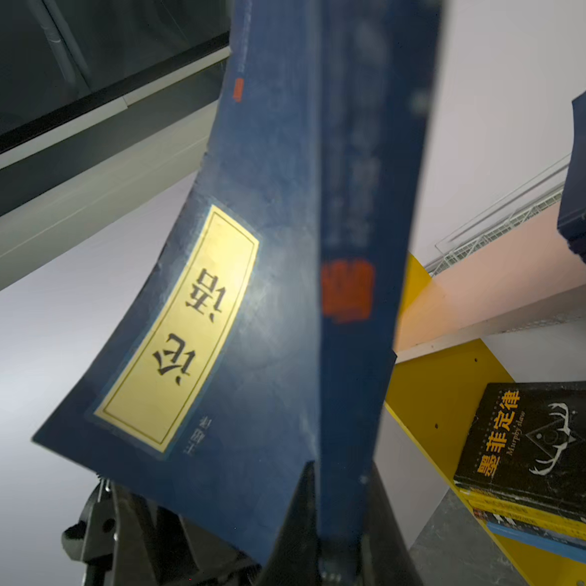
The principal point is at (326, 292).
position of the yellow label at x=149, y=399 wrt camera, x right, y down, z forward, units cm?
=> -7.6, 4.3, 13.6
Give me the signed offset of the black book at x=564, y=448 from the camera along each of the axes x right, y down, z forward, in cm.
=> 24.4, 16.1, 35.7
